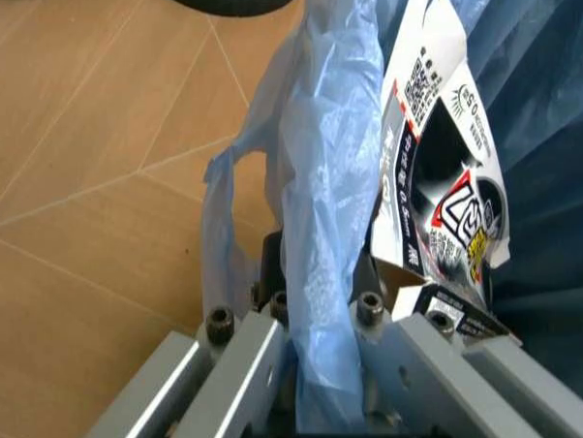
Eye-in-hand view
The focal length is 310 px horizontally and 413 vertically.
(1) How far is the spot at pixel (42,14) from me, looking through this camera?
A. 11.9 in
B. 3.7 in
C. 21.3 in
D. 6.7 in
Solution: C
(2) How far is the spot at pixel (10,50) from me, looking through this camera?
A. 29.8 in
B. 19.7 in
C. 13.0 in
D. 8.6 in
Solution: B
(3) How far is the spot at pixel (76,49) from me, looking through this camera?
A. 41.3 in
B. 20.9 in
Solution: B
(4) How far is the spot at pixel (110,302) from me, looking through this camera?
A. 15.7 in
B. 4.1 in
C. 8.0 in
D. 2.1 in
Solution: A
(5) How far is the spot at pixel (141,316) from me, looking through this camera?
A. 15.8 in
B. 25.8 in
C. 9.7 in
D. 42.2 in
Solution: A
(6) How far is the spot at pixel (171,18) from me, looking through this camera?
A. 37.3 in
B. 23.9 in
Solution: B
